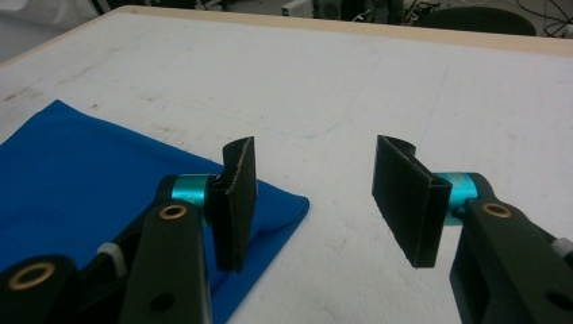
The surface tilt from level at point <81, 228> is 1°.
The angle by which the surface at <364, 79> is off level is 0°.
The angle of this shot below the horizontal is 46°.
